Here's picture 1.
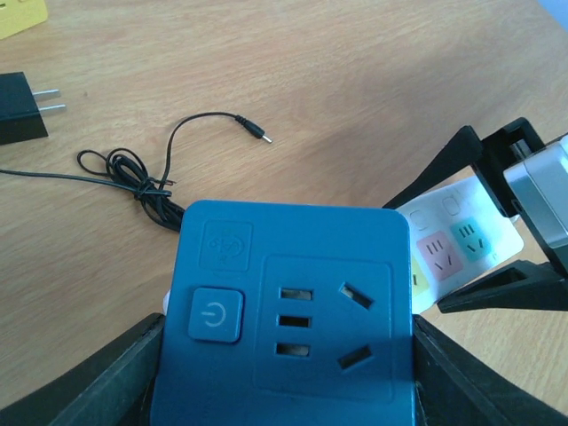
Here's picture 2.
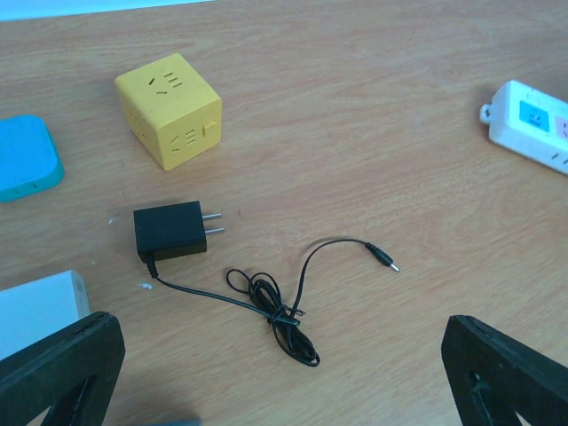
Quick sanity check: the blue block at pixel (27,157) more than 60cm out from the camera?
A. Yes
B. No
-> B
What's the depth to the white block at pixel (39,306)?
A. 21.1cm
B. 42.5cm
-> A
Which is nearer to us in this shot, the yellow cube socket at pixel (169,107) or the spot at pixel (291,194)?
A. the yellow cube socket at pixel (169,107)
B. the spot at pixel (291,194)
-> A
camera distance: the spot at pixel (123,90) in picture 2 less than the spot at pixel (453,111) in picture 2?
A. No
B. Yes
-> B
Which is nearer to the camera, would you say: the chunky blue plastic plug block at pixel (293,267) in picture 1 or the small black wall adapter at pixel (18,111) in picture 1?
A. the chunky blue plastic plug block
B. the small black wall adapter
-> A
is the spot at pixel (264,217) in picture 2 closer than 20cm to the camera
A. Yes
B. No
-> B
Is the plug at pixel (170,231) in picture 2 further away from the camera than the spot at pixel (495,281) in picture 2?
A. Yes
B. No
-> B
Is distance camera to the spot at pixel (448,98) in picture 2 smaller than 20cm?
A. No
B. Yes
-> A
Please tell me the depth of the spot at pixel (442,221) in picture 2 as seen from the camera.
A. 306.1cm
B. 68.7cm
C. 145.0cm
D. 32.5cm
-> D
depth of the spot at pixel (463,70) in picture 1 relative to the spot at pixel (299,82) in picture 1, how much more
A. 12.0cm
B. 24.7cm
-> A
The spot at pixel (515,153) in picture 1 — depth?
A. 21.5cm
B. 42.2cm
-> A
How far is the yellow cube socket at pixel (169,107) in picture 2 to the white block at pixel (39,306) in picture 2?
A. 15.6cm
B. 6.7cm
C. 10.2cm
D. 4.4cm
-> A
